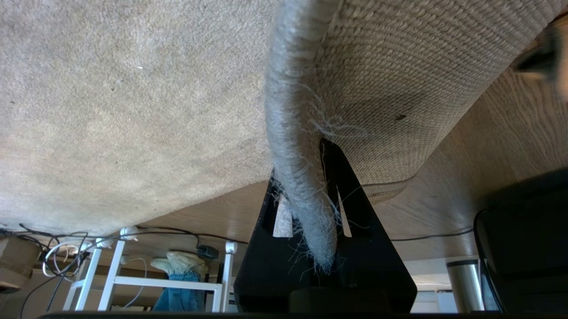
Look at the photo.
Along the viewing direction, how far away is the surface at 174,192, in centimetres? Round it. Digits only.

62

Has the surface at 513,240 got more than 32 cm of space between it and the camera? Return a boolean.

True

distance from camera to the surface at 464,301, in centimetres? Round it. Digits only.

121

